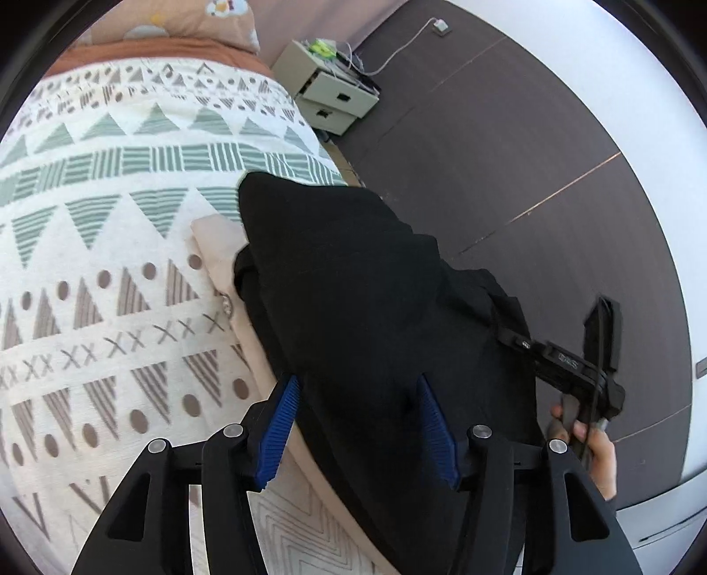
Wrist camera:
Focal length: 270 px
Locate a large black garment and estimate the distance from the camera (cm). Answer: 353,301, 14 cm
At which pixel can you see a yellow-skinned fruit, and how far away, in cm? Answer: This image doesn't seem to have a yellow-skinned fruit in it.
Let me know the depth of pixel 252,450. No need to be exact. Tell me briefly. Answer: 7 cm, roughly.
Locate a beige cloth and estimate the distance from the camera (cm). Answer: 220,247, 22 cm
